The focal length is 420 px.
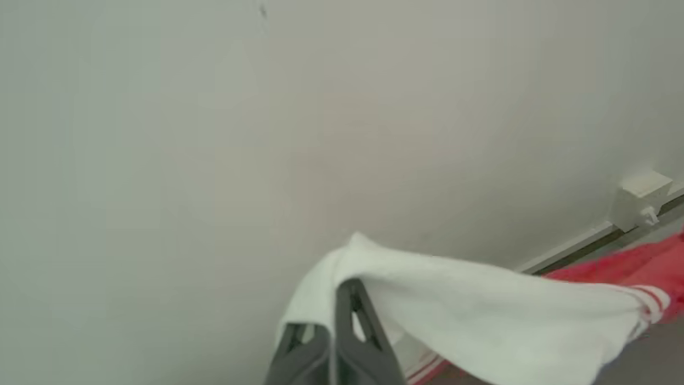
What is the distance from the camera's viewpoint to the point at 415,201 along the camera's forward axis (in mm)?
472

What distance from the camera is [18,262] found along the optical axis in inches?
13.45

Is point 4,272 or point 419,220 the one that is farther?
point 419,220

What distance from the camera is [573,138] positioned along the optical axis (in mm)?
497

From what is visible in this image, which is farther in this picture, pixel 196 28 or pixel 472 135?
pixel 472 135

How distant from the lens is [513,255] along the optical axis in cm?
58.2

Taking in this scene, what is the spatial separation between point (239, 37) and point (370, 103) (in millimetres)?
129

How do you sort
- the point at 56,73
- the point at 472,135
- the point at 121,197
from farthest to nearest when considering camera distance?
the point at 472,135 > the point at 121,197 > the point at 56,73

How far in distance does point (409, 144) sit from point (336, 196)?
0.090 metres

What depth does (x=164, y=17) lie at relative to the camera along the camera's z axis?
30.7cm

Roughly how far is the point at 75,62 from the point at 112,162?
0.083m

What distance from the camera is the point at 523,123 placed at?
463 mm

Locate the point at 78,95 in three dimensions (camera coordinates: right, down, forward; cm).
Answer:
(-20.0, -7.4, 31.4)

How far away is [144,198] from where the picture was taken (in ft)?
1.211

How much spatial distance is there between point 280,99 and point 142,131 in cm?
11.7

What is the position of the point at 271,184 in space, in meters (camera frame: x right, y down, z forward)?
(-0.068, -0.008, 0.403)

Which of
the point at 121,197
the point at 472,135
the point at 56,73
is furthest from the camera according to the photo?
the point at 472,135

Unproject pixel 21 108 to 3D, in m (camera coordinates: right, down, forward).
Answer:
(-0.240, -0.064, 0.305)

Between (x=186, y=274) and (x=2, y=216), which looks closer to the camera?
(x=2, y=216)

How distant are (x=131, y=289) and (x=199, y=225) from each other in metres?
0.091

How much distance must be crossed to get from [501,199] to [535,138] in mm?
79

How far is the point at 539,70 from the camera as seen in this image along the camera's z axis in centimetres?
43.3

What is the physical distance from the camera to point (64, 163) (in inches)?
13.19
